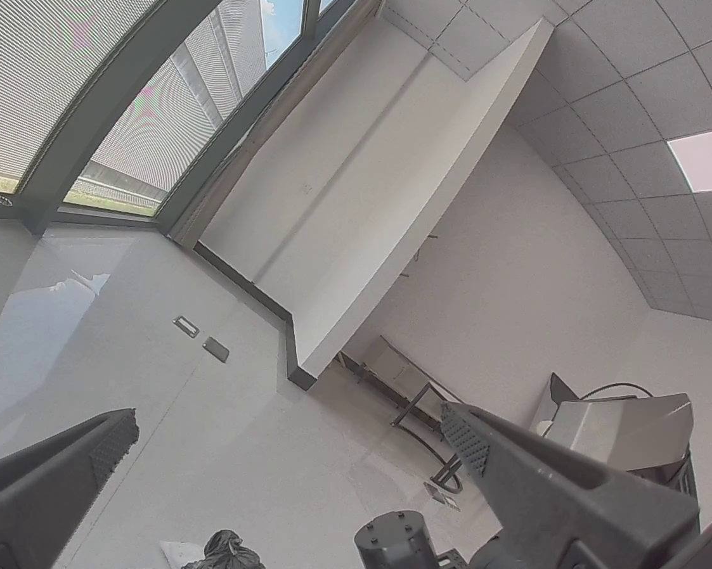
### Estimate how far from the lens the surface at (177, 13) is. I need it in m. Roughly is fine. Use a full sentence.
Measured from the camera, the surface at (177, 13) is 0.8 meters away.

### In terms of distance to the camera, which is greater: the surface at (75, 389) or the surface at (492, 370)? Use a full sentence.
Of the surface at (75, 389) and the surface at (492, 370), the one with the larger depth is the surface at (492, 370).

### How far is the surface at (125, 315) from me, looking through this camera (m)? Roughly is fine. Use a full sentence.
From the lens, the surface at (125, 315) is about 1.0 meters away.

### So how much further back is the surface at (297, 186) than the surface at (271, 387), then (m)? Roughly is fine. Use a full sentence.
Behind the surface at (271, 387), at a greater camera distance, sits the surface at (297, 186), by 1.3 meters.

